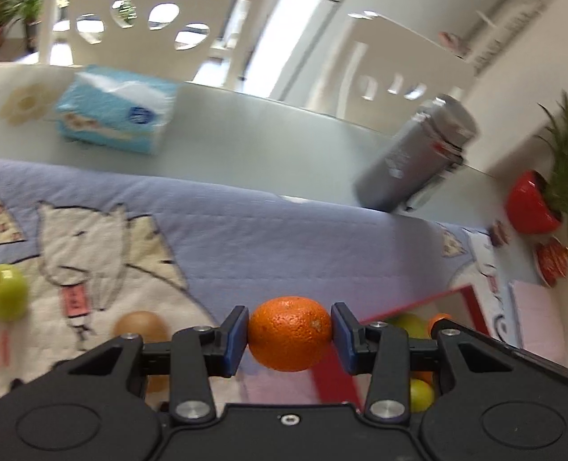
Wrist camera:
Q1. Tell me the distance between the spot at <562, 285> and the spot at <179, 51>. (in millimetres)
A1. about 961 mm

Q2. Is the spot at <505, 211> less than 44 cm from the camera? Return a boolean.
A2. false

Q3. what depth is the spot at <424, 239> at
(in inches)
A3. about 17.2 in

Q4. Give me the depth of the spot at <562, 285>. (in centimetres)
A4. about 59.5 cm

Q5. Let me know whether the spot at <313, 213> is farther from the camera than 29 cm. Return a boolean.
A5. true

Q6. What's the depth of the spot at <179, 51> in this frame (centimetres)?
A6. about 46.7 cm

